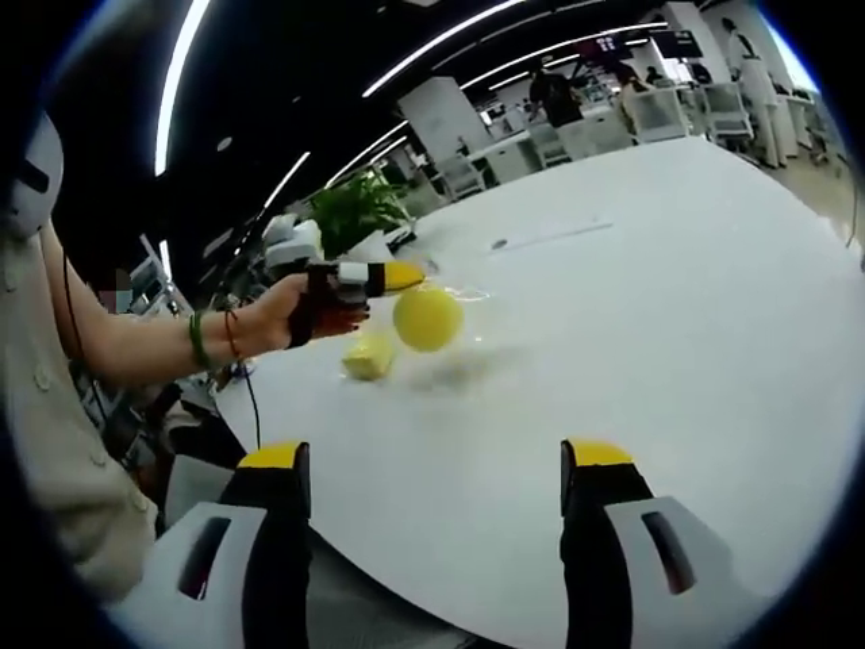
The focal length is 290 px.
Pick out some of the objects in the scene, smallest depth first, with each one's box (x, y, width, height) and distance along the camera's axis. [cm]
1. yellow block: [566, 438, 68, 28], 8.5 cm
2. yellow block: [238, 441, 66, 28], 8.9 cm
3. yellow block: [384, 261, 42, 31], 31.9 cm
4. yellow block: [342, 333, 53, 47], 43.0 cm
5. green potted plant: [311, 173, 97, 87], 76.4 cm
6. white office chair: [528, 123, 44, 46], 244.1 cm
7. white office chair: [435, 154, 52, 47], 330.0 cm

